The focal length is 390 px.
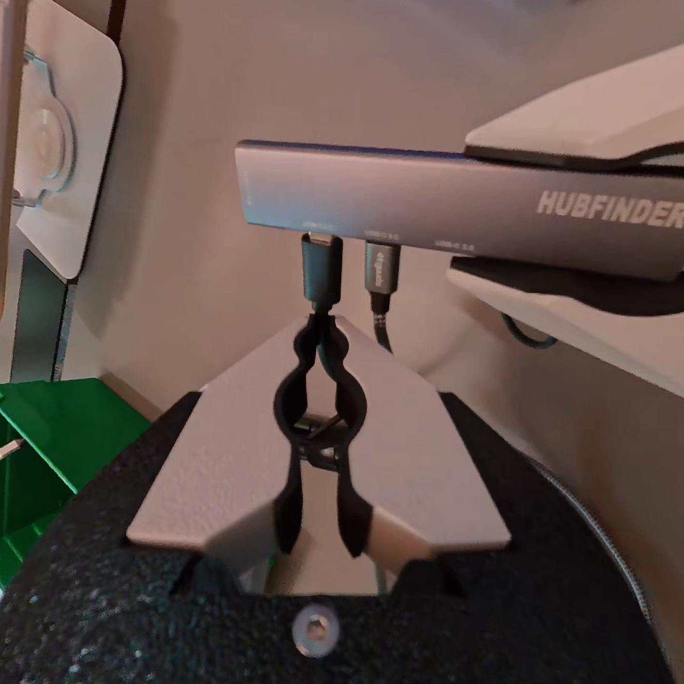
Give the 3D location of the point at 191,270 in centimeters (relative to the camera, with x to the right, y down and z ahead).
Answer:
(-12.8, -5.9, 32.2)

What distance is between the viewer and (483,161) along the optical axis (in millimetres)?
88

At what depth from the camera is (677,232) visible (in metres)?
0.080

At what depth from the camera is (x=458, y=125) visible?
215mm

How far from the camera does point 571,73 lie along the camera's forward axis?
7.50 inches

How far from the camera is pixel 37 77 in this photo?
37.6 centimetres

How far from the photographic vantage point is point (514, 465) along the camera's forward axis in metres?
0.079

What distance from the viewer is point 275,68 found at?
26.2 cm

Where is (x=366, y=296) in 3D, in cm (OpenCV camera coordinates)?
(1.3, -2.8, 25.1)

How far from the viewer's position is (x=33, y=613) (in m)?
0.050

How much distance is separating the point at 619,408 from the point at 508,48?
0.592ft

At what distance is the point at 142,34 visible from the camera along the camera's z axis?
0.314 m

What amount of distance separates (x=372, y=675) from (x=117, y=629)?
32 millimetres

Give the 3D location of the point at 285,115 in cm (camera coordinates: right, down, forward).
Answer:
(-3.9, -14.7, 26.3)

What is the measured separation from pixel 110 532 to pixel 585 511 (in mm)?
219

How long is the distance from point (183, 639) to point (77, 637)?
1.6 centimetres

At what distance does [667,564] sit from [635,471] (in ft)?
0.152

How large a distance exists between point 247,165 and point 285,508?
3.45 inches
